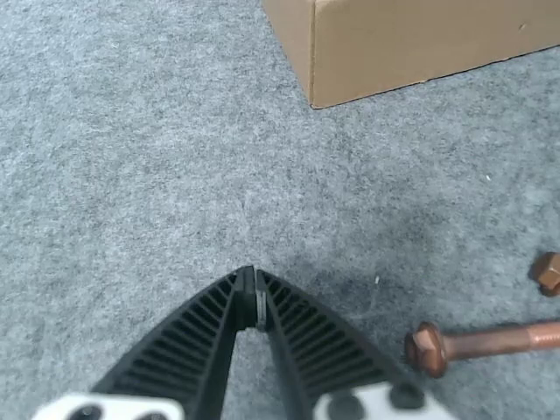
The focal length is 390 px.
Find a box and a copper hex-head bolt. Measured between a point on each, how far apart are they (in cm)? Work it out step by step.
Box: at (351, 50), depth ≈ 19.8 cm
Copper hex-head bolt: at (545, 270), depth ≈ 16.1 cm
Offset in the image plane ≈ 12.7 cm
Depth offset = 19.8 - 16.1 = 3.7 cm
Straight-line distance = sqrt(offset in the image plane^2 + depth offset^2) = sqrt(12.7^2 + 3.7^2) = 13.2 cm
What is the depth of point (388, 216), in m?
0.190
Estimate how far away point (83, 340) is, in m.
0.169
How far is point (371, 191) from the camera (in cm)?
19.7
